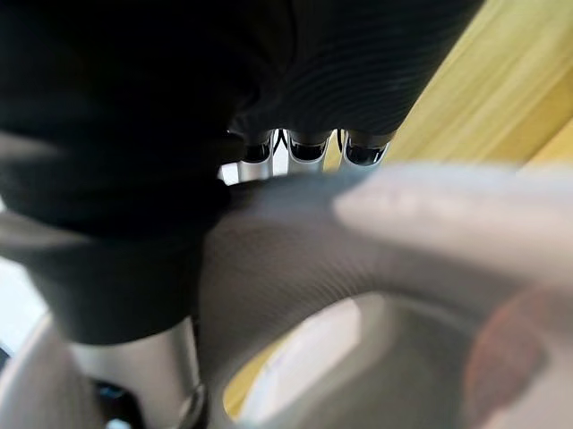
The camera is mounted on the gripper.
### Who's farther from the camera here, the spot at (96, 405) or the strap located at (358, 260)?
strap located at (358, 260)

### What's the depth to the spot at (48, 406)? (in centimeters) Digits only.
6.0

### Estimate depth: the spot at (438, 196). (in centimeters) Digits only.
8.3

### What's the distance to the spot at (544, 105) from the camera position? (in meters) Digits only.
0.105

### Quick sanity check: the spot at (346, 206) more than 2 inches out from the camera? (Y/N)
Y

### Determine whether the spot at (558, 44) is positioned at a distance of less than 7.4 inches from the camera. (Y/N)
Y

